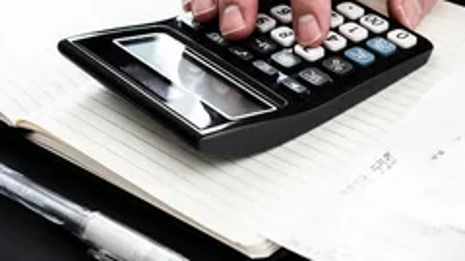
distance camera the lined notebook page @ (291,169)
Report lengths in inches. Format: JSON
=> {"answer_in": 32.1}
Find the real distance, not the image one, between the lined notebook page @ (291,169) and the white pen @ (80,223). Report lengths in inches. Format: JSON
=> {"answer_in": 3.8}
